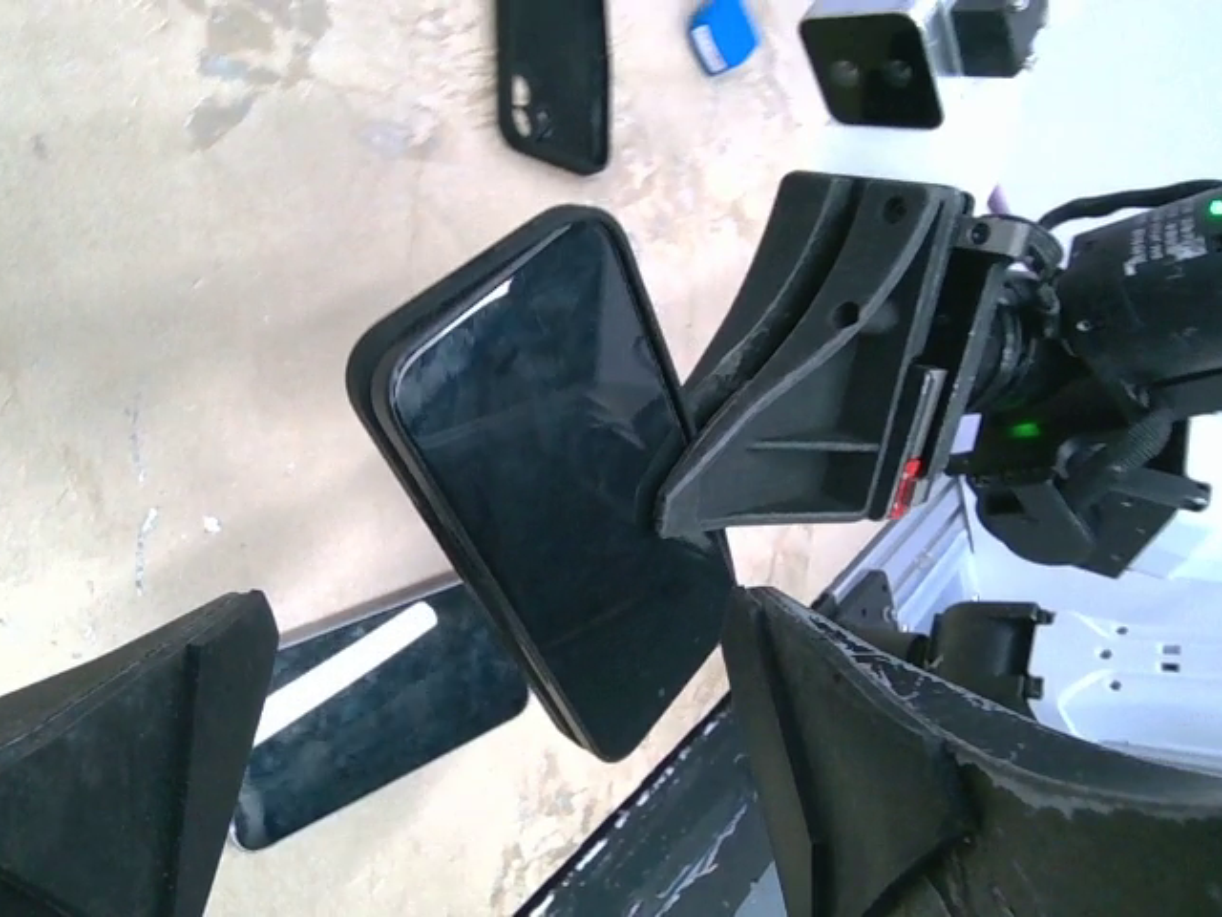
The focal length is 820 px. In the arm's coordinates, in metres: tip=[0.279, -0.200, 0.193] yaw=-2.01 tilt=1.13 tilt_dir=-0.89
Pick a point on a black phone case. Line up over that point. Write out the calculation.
Black phone case: at (558, 119)
Going straight down, the gripper lands at: (155, 583)
Gap right in the picture ≈ 0.184 m
Gap up in the picture ≈ 0.239 m
Picture right, in the arm's axes = (cos(yaw), sin(yaw)) = (cos(-2.01), sin(-2.01)) = (-0.425, -0.905)
Picture up, in the arm's axes = (-sin(yaw), cos(yaw)) = (0.905, -0.425)
Move = gap right · picture right + gap up · picture up = 0.184 · (-0.425, -0.905) + 0.239 · (0.905, -0.425) = (0.138, -0.268) m
Target = tip + move = (0.279, -0.200) + (0.138, -0.268) = (0.417, -0.468) m
Distance to move = √(0.138² + (-0.268)²) = 0.301 m
Lined up to begin with (within 0.02 m)? 0.301 ≥ 0.02, so no
